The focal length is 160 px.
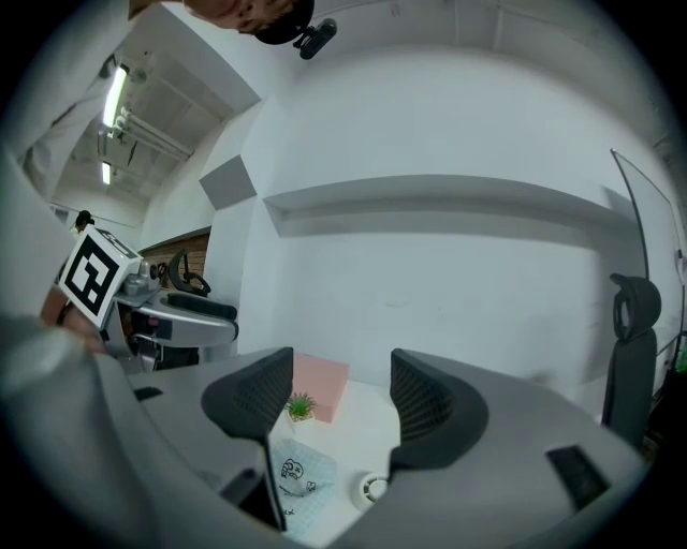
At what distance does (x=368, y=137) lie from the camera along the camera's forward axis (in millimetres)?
538

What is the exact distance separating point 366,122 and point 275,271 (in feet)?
2.671

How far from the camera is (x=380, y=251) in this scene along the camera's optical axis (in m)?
0.612

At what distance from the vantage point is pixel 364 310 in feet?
1.967

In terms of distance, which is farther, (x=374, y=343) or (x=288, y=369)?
(x=374, y=343)

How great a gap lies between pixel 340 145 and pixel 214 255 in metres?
0.798

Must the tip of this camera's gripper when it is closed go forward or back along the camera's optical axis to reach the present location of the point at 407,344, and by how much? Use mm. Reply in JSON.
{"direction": "forward", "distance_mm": 421}

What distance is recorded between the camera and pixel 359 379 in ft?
1.827

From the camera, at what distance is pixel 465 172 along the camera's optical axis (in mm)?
395

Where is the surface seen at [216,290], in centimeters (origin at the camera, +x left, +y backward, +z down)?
(60.0, -64.3, 9.2)

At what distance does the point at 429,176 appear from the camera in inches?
17.29

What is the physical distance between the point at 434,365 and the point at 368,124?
83.4cm

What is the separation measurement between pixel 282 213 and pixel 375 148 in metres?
0.545

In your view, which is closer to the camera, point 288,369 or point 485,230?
point 288,369

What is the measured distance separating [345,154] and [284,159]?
33.2cm

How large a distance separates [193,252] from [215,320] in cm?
161.2

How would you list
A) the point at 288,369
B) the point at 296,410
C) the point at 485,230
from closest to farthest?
1. the point at 288,369
2. the point at 296,410
3. the point at 485,230

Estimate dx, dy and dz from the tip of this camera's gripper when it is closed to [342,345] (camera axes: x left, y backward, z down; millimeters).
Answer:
(-3, -498, 245)

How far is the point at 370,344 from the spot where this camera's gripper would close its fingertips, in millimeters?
527

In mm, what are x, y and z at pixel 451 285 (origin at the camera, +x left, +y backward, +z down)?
(-378, -507, 53)

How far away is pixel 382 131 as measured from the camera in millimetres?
522

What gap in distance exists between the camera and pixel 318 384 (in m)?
0.405

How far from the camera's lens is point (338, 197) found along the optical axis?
629mm

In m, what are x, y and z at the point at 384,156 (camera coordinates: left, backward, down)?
(-0.147, -0.500, -0.412)

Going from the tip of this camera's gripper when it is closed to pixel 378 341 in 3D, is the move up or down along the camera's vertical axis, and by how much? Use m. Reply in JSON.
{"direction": "down", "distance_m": 0.210}

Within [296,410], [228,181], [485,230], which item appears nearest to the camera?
[296,410]

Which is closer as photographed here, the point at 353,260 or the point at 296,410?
the point at 296,410
